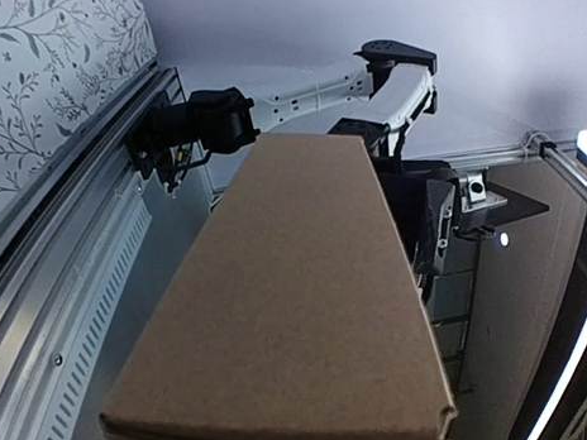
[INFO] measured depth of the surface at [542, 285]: 3.307 metres
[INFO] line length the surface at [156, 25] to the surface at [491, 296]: 4.526 metres
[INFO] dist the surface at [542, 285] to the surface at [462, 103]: 3.186 metres
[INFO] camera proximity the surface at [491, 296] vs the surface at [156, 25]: the surface at [156, 25]
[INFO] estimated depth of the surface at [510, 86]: 0.796 metres
